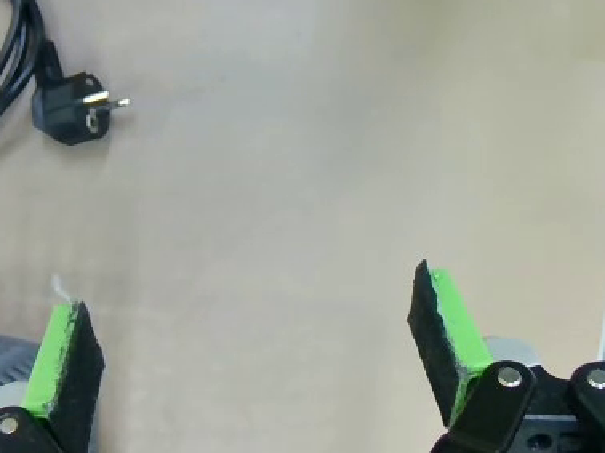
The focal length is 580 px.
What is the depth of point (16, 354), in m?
0.282
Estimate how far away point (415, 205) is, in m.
0.321
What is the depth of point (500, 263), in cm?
31.9
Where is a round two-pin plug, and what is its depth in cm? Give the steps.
Location: (71, 109)
Endpoints: (42, 130), (87, 72)
Size in the image = √((87 − 42)² + (130 − 72)²) = 73 px
Physical size ≈ 4.0 cm
Depth = focal length × physical size ÷ size in the image = 580 × 4.0 ÷ 73 = 31.8 cm
